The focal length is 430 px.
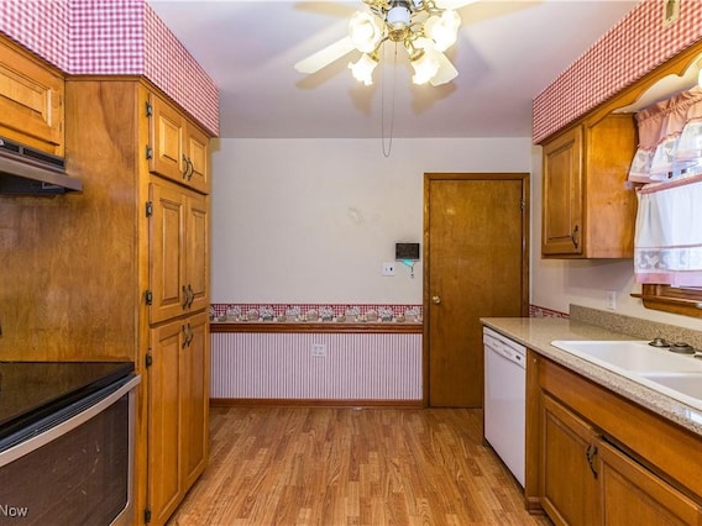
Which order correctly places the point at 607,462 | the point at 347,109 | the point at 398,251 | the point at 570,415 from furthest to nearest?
1. the point at 398,251
2. the point at 347,109
3. the point at 570,415
4. the point at 607,462

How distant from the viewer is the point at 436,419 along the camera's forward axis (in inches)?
134

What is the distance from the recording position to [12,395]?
128 centimetres

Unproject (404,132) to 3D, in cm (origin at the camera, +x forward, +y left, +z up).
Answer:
(347, -44, 106)

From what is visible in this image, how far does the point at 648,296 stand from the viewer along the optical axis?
213cm

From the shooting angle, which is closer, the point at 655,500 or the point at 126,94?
the point at 655,500

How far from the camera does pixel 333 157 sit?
144 inches

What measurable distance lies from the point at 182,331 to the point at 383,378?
2.06 m

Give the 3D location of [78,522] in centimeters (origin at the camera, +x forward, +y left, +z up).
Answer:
(134, 85, -81)

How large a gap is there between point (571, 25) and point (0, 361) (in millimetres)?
2749

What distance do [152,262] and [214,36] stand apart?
1.09m

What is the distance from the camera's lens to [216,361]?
12.2 feet

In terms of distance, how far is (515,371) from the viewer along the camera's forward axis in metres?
2.24

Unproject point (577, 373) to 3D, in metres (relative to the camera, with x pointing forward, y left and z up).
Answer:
(1.64, -0.88, -0.43)

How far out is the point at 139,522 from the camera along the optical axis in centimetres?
172

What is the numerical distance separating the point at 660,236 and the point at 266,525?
233 centimetres

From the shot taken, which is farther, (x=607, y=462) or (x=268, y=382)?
(x=268, y=382)

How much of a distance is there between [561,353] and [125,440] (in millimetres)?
1785

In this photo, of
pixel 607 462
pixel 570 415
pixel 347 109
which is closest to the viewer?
pixel 607 462

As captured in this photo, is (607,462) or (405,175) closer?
(607,462)

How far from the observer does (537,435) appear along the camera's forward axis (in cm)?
207

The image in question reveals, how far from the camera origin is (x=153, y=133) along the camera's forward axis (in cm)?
176

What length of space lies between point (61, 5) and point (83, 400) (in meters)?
1.46
